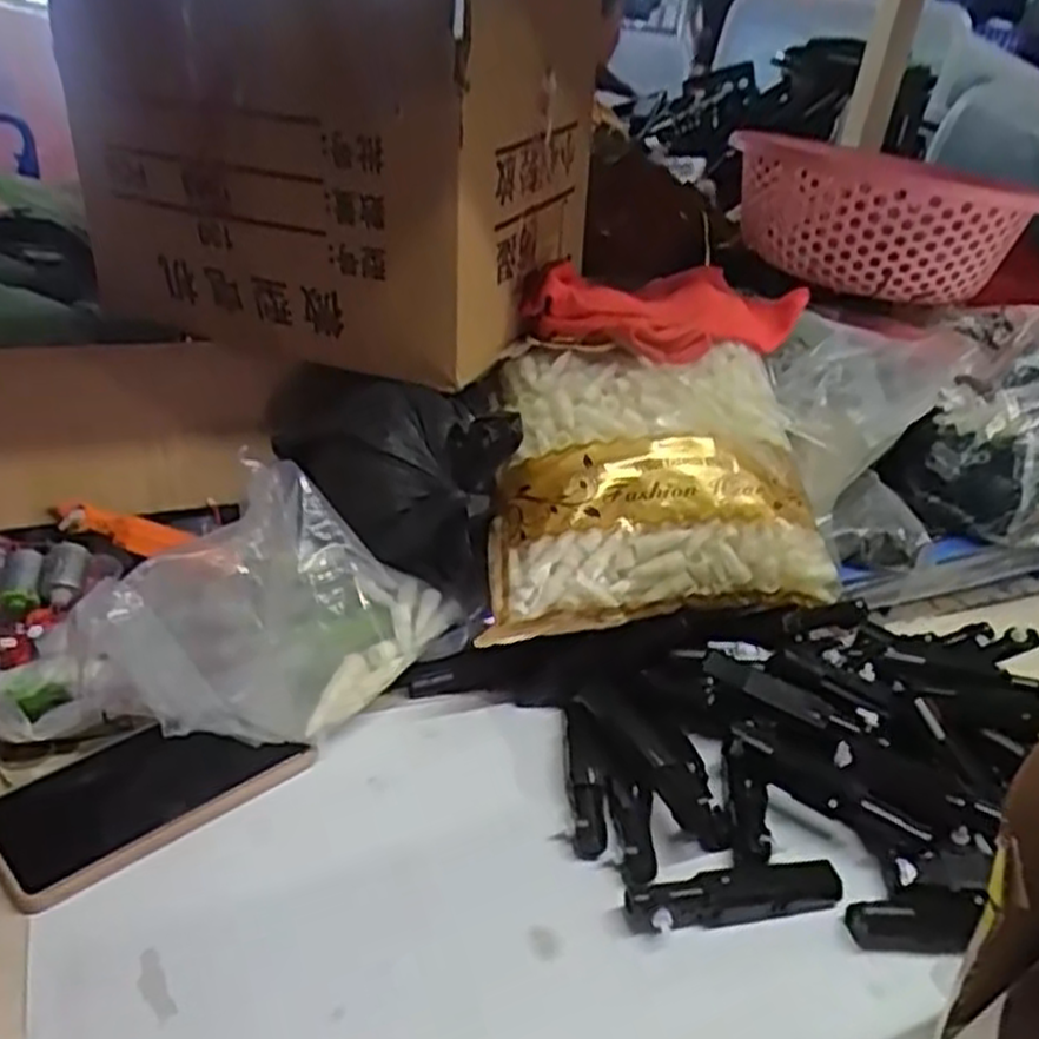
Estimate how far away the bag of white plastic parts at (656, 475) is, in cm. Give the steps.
Edge pixels: (487, 567), (836, 570)
Physical size ~ 23.1 cm
Size in pixels = sqrt((836 - 487)**2 + (570 - 567)**2) = 349 px
Focal length ~ 940 px
Depth = focal length * physical size / size in pixels = 940 * 23.1 / 349 = 62.2 cm
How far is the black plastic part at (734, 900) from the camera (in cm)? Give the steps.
Edge pixels: (626, 914), (840, 878)
Physical size ~ 11.4 cm
Size in pixels = sqrt((840 - 626)**2 + (914 - 878)**2) = 217 px
Depth = focal length * physical size / size in pixels = 940 * 11.4 / 217 = 49.4 cm
